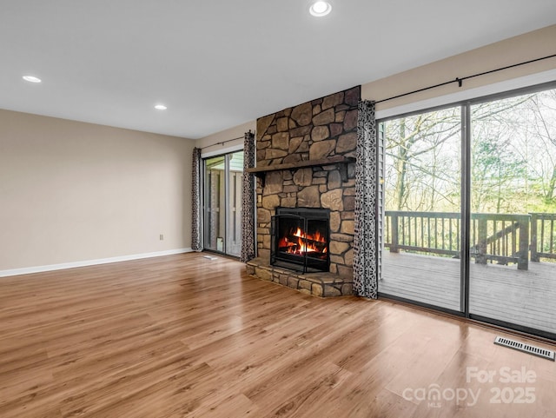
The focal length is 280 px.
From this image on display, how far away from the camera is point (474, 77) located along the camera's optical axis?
2744mm

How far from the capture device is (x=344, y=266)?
375 cm

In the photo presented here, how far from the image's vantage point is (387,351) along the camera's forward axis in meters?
2.23

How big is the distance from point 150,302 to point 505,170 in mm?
4060

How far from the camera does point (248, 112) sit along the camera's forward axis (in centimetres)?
477

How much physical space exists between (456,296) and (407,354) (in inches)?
52.2

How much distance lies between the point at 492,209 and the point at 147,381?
333 cm

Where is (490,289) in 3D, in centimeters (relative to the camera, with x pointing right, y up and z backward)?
(216, -82, -285)

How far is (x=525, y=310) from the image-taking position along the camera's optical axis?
2.67 metres

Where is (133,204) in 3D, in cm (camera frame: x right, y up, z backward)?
(-302, 9, -585)

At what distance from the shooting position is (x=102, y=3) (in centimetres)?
211

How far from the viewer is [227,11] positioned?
2.20m

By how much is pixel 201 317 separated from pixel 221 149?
156 inches

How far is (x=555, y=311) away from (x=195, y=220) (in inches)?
238

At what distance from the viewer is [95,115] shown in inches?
190

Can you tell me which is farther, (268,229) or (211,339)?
(268,229)

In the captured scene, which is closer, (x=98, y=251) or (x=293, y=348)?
(x=293, y=348)

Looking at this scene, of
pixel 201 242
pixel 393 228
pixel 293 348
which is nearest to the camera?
pixel 293 348

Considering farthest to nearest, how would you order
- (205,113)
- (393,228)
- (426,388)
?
1. (205,113)
2. (393,228)
3. (426,388)

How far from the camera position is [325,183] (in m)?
3.99

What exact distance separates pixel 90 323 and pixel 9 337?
0.61 meters

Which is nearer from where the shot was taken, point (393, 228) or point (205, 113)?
point (393, 228)

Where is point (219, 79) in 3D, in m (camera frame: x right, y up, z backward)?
(-0.72, 1.59, -3.45)
